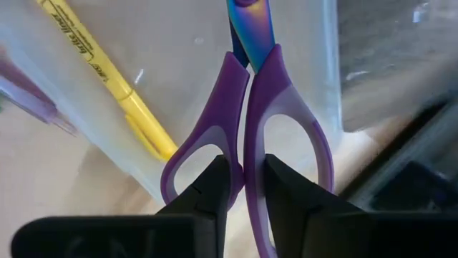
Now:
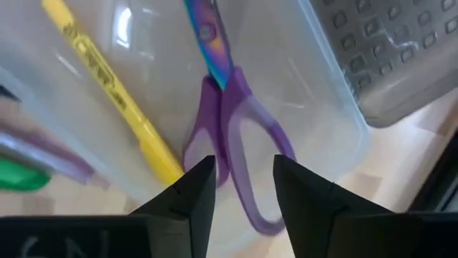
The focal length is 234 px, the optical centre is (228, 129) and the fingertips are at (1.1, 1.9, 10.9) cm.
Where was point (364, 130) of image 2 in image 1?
[337, 132]
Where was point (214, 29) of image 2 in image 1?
out of view
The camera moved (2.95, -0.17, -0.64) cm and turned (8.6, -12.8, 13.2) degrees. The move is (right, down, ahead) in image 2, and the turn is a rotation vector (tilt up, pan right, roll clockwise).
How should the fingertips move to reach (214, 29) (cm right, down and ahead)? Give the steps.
In image 1: out of view, so can't triangulate
Depth ≈ 13.0 cm
Right of the camera = (x - centre x) * depth / focal length = (214 - 228) * 13.0 / 234 = -0.8 cm
Down from the camera = (y - centre y) * depth / focal length = (29 - 129) * 13.0 / 234 = -5.6 cm
Offset = (right, down, depth) - fingertips = (-0.8, -5.6, 13.0) - (1.1, 1.9, 10.9) = (-1.9, -7.5, 2.1) cm
Would closing now pinch that exact spot? no
